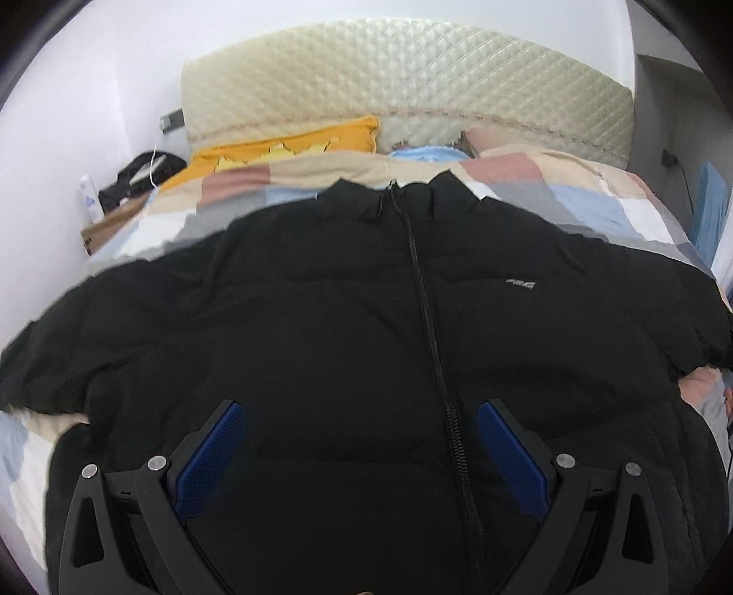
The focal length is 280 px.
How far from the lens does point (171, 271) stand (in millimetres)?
262

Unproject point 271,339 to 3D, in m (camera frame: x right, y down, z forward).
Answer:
(-0.066, 0.015, 0.196)

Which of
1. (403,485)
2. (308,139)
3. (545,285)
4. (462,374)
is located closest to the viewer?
(403,485)

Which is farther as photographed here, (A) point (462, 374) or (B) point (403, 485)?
(A) point (462, 374)

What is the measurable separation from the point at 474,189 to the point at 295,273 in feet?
1.409

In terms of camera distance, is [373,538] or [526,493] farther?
[373,538]

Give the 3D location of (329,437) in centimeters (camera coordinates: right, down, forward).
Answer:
(-1.8, 6.4, 14.3)

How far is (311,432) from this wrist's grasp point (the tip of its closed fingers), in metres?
0.042

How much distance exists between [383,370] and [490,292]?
12.4 cm

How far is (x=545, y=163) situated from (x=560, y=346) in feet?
1.959

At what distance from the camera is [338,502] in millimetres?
114

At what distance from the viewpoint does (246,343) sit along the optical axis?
0.643 feet

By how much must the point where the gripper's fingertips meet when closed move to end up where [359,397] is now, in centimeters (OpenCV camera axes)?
(-0.1, 1.1, 3.0)

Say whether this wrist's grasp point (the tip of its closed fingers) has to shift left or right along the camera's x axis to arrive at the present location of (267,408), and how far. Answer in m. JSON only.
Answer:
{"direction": "left", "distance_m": 0.057}

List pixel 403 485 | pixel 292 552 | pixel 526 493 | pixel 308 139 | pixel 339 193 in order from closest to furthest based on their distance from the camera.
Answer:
1. pixel 526 493
2. pixel 292 552
3. pixel 403 485
4. pixel 339 193
5. pixel 308 139

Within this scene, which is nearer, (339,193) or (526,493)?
(526,493)

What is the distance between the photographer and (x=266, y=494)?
117 mm

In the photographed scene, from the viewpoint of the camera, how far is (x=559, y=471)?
0.192 ft

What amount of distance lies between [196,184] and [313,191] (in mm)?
325

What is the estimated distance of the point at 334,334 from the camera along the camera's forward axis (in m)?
0.198

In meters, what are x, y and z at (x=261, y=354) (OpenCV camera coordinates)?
(-0.071, 0.025, 0.188)

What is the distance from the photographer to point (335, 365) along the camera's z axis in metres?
0.179

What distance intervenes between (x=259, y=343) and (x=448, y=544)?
0.175m

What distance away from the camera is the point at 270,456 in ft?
0.443

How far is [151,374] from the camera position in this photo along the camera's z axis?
0.565 feet

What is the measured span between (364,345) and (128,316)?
23.9 centimetres

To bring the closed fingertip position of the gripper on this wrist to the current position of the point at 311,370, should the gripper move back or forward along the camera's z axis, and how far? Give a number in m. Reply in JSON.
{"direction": "forward", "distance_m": 0.045}
